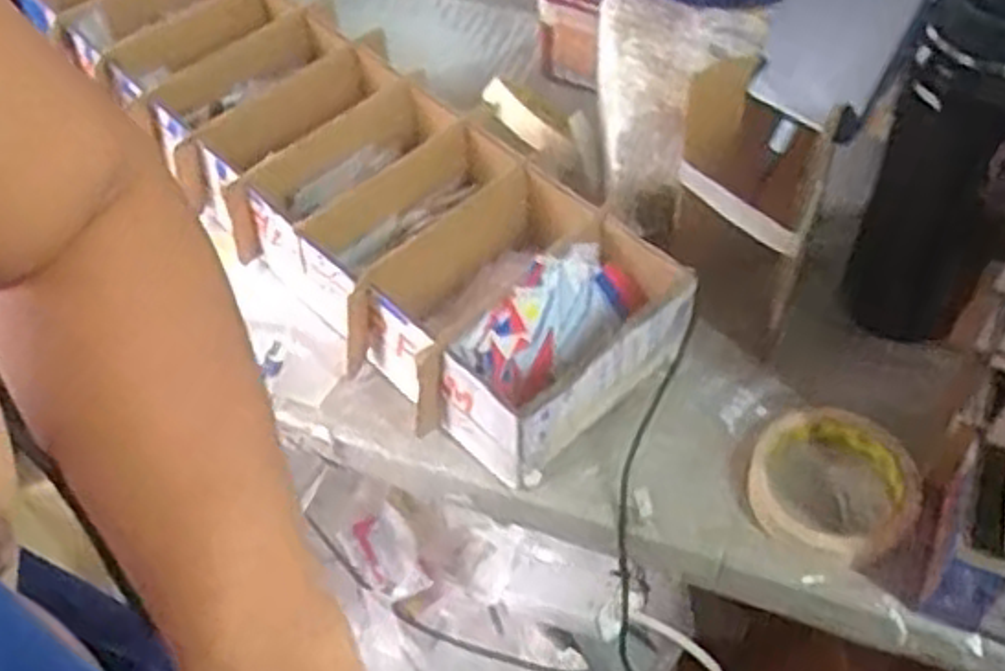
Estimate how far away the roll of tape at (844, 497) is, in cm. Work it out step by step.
Edge pixels: (744, 487), (921, 487)
Physical size: about 10.4 cm
Size in the image = 921 - 744 = 177 px
Focal length: about 1040 px
Depth = focal length * physical size / size in the image = 1040 * 10.4 / 177 = 61.1 cm
